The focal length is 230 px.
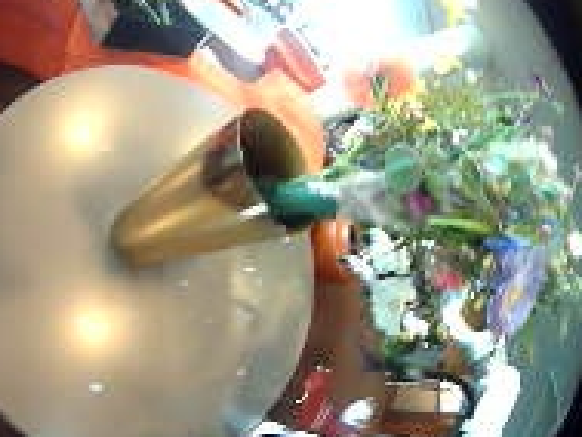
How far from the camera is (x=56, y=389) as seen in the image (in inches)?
5.55

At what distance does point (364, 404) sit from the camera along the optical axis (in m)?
1.44

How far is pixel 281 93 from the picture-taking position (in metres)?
2.16

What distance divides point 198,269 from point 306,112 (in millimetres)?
2434

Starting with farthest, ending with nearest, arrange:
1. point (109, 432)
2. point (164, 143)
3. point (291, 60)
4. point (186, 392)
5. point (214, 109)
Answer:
point (291, 60), point (214, 109), point (164, 143), point (186, 392), point (109, 432)

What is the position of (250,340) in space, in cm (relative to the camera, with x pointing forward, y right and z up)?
(48.6, -7.5, -27.8)

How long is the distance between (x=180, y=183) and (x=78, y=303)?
0.793ft

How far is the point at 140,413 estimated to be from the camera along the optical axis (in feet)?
0.76

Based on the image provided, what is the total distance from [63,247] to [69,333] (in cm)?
12.6

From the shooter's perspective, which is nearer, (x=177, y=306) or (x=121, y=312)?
(x=121, y=312)

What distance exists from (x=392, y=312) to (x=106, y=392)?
0.45 metres

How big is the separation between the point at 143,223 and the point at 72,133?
24.3cm

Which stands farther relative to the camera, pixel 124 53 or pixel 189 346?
pixel 124 53

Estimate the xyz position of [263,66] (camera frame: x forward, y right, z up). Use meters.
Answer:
(2.944, -0.219, 2.106)

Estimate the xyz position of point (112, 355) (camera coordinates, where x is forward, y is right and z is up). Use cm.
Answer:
(22.6, -24.1, -20.4)

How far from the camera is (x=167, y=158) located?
41.0cm

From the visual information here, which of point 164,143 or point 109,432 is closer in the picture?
point 109,432

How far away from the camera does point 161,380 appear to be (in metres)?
0.28

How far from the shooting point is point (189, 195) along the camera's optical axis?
0.556 feet

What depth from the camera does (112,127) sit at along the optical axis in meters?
0.32

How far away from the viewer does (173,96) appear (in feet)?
1.54

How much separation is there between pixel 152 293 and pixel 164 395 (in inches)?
7.25

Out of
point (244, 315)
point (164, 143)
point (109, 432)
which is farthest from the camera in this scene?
point (244, 315)
